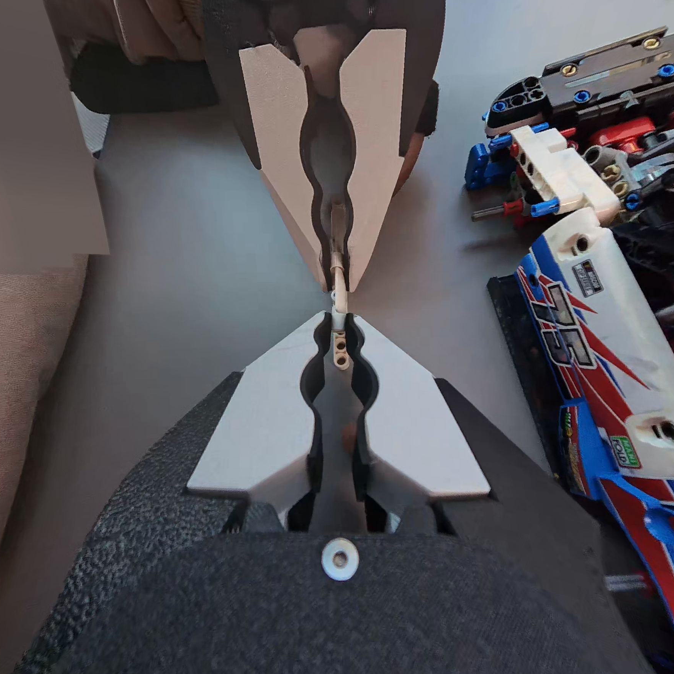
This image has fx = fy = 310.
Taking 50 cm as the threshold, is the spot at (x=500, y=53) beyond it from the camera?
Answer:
no
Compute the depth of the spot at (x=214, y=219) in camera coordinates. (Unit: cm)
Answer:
21.4
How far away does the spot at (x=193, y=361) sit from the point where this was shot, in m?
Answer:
0.186
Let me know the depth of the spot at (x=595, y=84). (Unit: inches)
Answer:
5.3
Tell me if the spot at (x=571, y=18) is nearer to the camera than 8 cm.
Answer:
no
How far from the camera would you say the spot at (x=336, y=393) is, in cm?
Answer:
15.9
